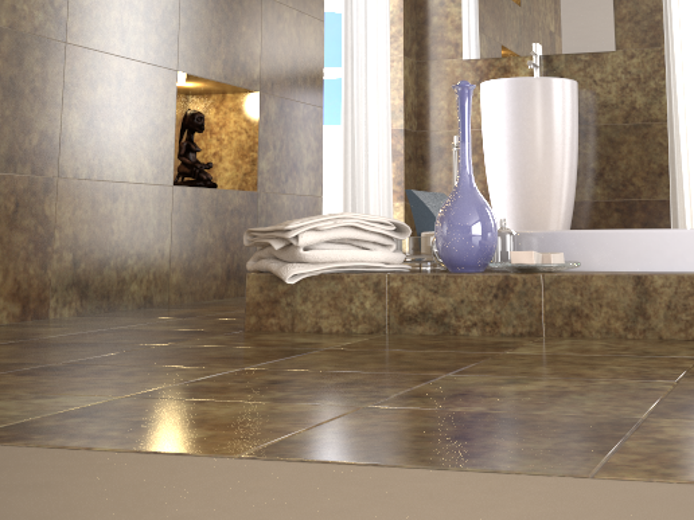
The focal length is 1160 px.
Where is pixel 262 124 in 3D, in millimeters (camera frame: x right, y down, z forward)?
(-306, -485, 4242)

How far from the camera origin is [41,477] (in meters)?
1.10

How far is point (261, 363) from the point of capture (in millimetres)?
1993

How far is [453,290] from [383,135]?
286 cm

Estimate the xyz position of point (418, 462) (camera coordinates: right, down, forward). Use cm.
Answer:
(7, 18, 112)

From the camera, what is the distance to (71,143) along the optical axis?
3.17m

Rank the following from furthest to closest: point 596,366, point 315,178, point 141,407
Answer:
point 315,178
point 596,366
point 141,407

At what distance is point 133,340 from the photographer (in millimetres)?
2461

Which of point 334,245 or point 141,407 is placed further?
point 334,245

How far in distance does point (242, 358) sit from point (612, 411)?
2.73 ft

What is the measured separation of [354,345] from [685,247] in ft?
2.36

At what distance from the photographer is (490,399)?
60.0 inches

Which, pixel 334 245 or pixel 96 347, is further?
pixel 334 245

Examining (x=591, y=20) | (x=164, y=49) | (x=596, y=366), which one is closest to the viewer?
(x=596, y=366)

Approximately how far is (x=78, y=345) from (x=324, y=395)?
91cm

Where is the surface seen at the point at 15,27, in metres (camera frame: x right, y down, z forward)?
(-0.83, -0.58, 2.92)

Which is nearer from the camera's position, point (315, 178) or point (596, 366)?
point (596, 366)

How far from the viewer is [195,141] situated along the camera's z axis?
431cm

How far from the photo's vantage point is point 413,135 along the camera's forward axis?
5.82 metres

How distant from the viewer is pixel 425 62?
19.2ft

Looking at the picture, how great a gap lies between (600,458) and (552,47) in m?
4.69

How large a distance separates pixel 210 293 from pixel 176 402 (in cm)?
239

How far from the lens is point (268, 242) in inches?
103
